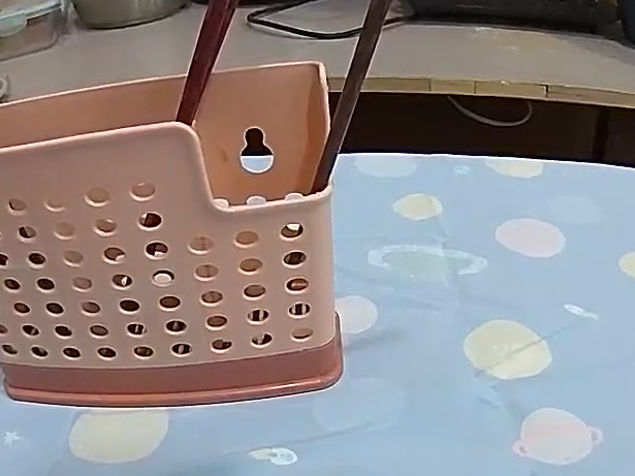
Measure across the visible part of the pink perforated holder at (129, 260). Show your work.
Actual size ≈ 15.9 cm
Edges: (114, 85), (152, 405)
Size in the image = √((152 - 114)² + (405 - 85)²) = 322 px
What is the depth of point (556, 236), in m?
0.395
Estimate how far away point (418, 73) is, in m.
0.572
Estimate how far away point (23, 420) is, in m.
0.320
